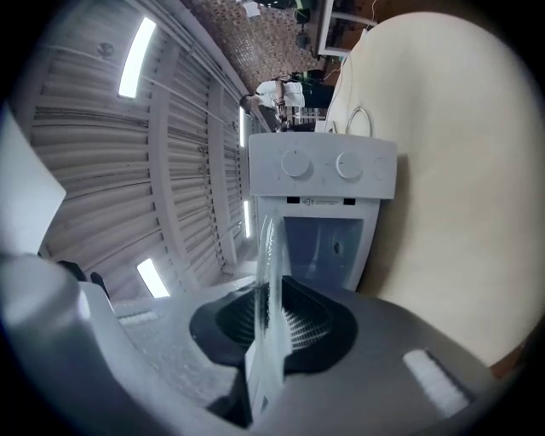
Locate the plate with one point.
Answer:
(266,282)

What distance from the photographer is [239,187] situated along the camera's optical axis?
4.483m

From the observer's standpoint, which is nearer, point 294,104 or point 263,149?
point 263,149

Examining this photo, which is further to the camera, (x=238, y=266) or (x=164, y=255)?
(x=238, y=266)

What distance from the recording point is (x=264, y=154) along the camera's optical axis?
168mm

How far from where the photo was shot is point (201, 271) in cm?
246.7

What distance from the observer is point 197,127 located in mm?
2161

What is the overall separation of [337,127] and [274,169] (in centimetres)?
48.6

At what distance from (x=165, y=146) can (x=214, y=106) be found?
1.890m

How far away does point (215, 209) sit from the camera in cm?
301.6

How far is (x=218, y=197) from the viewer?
9.594ft

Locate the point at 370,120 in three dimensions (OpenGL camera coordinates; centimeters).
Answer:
(22.2, 22.0, -21.9)

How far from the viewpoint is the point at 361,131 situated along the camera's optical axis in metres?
0.273

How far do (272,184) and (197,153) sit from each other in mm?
2922

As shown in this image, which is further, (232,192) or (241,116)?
(232,192)

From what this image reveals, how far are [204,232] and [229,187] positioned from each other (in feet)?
5.420

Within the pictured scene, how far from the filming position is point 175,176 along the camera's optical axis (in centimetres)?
184.3

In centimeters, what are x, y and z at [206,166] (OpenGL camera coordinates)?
(-158.4, 109.4, -262.7)
